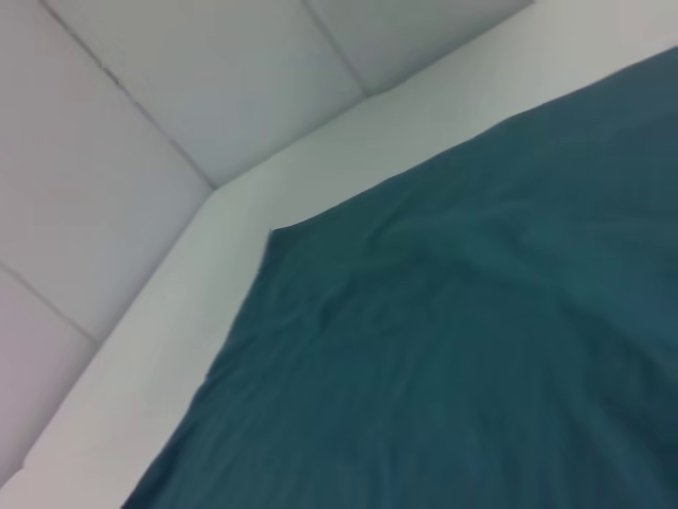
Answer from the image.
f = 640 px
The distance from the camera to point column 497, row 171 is 55 centimetres.
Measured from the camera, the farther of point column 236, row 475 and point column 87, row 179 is point column 87, row 179.
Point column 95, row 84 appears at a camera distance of 106 centimetres.
